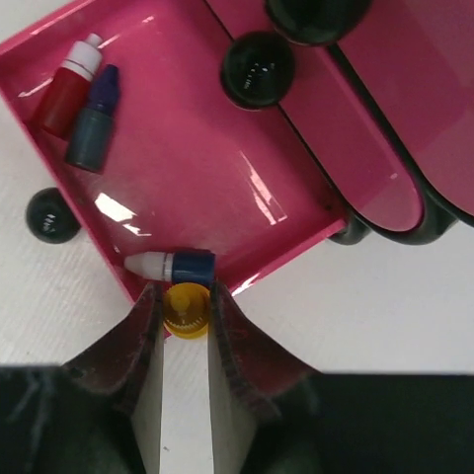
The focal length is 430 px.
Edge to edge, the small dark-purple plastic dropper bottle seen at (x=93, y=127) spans 1.8 cm.
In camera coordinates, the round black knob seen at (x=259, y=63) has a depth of 16.5 cm.
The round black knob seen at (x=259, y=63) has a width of 2.9 cm.
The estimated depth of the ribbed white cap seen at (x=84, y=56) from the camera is 22.9 cm.
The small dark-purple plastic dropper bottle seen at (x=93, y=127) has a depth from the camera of 22.9 cm.
